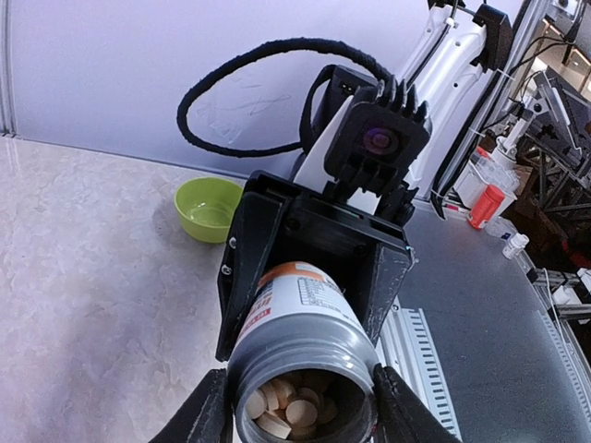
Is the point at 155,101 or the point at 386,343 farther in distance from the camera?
the point at 155,101

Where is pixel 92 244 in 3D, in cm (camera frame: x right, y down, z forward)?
(-27.1, 2.9, 37.7)

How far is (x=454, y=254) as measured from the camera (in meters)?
0.606

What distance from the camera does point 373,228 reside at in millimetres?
181

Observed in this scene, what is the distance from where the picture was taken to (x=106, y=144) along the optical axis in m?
0.600

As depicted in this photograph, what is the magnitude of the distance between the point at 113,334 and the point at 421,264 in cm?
49.0

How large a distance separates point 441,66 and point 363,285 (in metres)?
0.239

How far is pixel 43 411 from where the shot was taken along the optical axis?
208mm

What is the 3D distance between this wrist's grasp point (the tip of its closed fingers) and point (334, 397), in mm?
14

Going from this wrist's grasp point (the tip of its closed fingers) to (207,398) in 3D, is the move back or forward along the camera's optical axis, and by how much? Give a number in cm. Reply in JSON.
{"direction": "back", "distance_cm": 2.0}

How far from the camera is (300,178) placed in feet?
0.622

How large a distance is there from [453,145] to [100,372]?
750mm

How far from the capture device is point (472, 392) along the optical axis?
36.5cm

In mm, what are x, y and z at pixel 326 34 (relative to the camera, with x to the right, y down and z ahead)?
(52, -326, 503)

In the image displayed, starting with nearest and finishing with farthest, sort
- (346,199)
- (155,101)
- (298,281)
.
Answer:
(298,281)
(346,199)
(155,101)

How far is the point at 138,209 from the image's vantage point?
454 millimetres

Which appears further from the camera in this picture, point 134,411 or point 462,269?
point 462,269

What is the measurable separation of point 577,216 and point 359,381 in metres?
3.515

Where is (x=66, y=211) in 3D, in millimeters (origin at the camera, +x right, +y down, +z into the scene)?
(-339, -15, 398)

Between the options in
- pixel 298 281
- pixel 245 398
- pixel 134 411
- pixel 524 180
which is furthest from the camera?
pixel 524 180

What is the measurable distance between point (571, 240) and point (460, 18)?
310.7 cm

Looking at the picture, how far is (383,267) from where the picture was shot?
0.157 m

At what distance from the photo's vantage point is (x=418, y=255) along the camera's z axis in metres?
0.565

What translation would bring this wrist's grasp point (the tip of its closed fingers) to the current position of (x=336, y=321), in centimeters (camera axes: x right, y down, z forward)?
(1.1, -2.0, 0.2)

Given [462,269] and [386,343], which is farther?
[462,269]

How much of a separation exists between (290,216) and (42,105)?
692mm

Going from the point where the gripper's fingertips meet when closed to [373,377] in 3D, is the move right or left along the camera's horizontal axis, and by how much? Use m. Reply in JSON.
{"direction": "right", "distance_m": 0.022}
